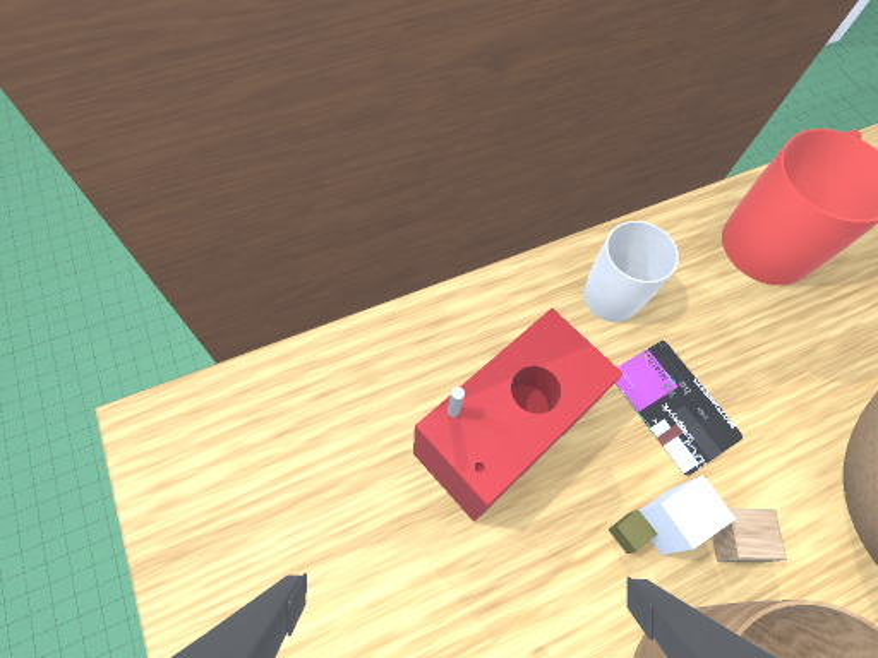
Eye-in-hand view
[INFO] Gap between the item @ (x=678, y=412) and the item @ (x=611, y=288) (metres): 0.026
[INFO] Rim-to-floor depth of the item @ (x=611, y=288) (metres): 0.061
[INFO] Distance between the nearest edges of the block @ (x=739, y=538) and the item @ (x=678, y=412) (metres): 0.026
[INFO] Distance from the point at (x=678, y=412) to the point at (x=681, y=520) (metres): 0.095
